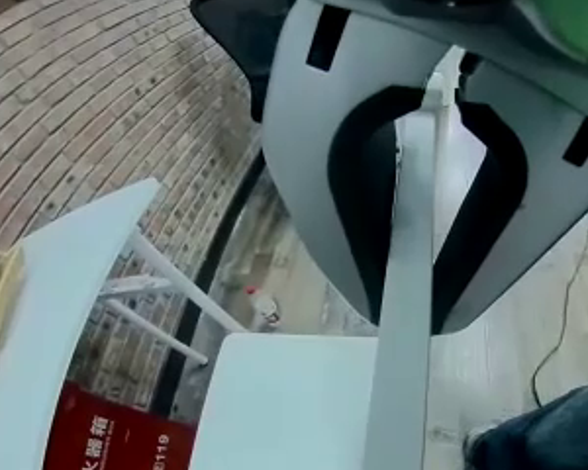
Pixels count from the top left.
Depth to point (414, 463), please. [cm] Looks like 6.2 cm.
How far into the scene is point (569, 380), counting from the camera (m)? The camera is 0.564 m from point (569, 380).
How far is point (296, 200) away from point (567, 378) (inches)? Close to 40.1 in.
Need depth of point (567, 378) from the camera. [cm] It's roughly 57.1 cm from the lens.
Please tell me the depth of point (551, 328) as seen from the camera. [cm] Its depth is about 70.0 cm.
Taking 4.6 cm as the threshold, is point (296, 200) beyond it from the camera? Yes
